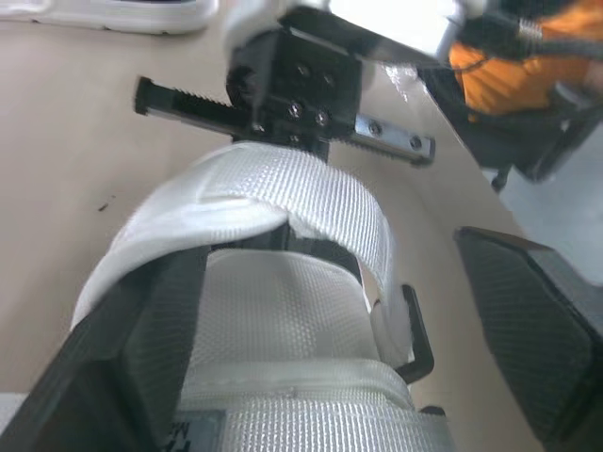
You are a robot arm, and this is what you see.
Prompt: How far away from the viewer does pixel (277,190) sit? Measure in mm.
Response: 88

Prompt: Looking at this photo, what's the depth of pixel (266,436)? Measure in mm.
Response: 72

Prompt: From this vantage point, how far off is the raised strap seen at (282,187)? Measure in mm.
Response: 90

